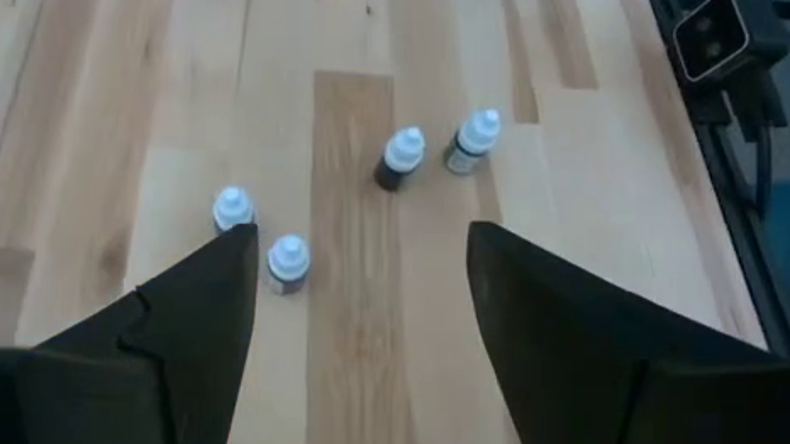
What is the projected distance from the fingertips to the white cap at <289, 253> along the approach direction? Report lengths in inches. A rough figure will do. 4 in or so.
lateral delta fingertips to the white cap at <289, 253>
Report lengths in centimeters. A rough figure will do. Close to 2 cm to the left.
